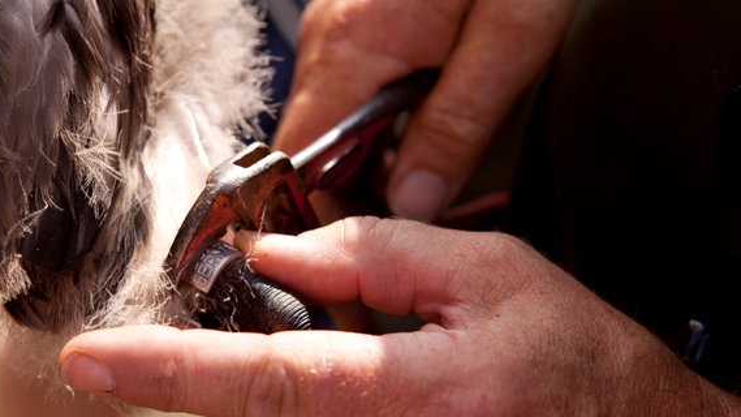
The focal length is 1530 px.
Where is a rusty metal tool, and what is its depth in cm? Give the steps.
Position in the image: (274, 210)
Endpoints: (188, 325), (427, 69)
Size in pixels = sqrt((427 - 188)^2 + (325 - 69)^2) = 350 px
True size: about 8.3 cm
Distance = focal length * true size / size in pixels = 1530 * 8.3 / 350 = 36.3 cm
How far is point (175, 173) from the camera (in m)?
0.385
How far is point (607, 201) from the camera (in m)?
0.453
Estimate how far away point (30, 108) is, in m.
0.339
